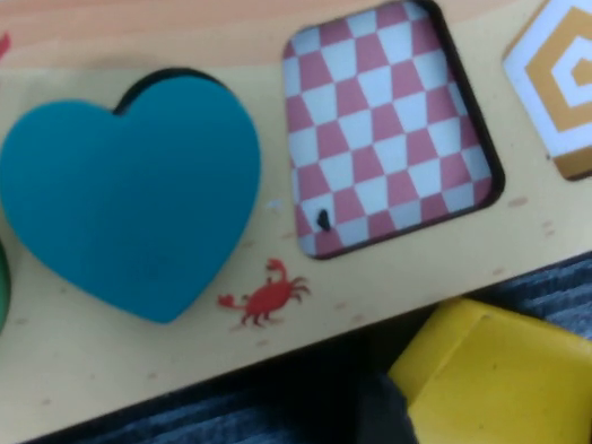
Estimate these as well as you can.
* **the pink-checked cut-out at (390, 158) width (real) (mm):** 28
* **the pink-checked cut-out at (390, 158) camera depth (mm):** 108
